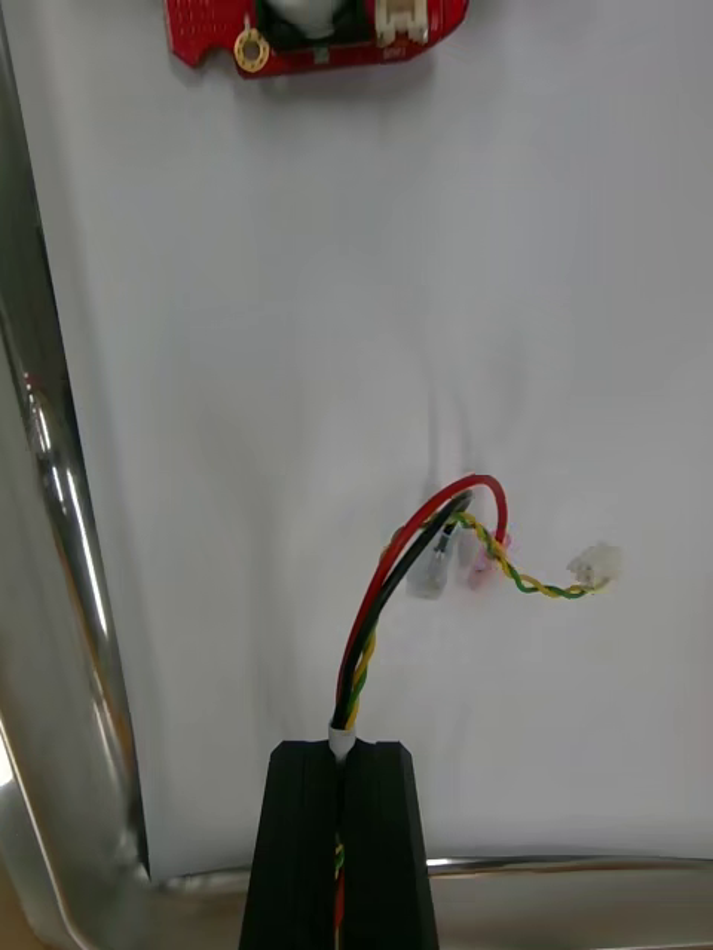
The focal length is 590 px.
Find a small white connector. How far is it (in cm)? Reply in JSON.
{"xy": [597, 566], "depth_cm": 14.7}
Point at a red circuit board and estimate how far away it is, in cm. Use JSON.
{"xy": [192, 31], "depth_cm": 10.0}
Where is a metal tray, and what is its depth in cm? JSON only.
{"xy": [70, 796], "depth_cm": 14.7}
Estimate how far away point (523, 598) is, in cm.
15.0
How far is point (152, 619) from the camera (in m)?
0.15
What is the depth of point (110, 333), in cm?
12.4
